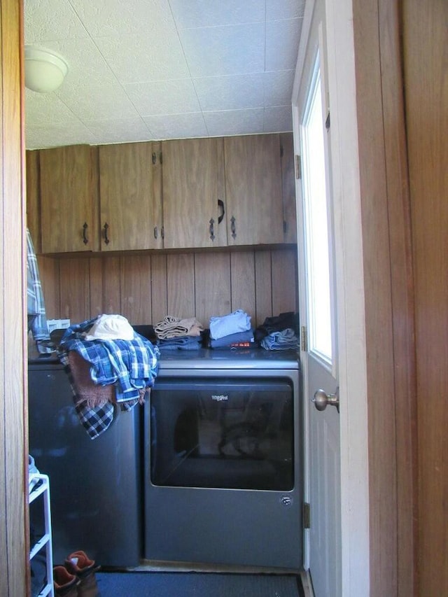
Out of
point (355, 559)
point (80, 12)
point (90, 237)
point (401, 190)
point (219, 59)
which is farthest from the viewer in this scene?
point (90, 237)

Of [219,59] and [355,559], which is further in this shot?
[219,59]

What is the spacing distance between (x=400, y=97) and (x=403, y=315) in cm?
30

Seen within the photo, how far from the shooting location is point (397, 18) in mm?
421

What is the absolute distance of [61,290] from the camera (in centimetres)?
206

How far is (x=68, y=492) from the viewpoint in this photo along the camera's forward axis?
1.36 m

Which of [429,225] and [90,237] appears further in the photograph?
[90,237]

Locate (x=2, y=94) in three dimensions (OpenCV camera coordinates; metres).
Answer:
(-0.48, -0.44, 0.68)

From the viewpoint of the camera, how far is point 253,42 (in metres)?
1.15

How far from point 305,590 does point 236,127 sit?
7.06ft

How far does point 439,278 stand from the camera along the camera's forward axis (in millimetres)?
367

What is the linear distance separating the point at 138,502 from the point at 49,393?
2.00ft

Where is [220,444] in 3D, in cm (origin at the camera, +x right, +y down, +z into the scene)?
(-1, 64, 137)

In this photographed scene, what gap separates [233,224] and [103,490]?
55.7 inches

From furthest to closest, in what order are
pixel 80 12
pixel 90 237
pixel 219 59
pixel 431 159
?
pixel 90 237 → pixel 219 59 → pixel 80 12 → pixel 431 159

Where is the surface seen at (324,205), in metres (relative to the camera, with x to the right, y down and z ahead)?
(0.32, -0.30, 1.01)

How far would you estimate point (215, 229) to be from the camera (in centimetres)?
175

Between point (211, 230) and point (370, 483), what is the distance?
144 centimetres

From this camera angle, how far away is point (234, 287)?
6.39 ft

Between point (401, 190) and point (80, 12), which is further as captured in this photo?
point (80, 12)

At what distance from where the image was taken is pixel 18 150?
74 centimetres

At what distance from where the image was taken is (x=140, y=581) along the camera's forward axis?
132 cm

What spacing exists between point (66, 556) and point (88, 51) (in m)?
2.05
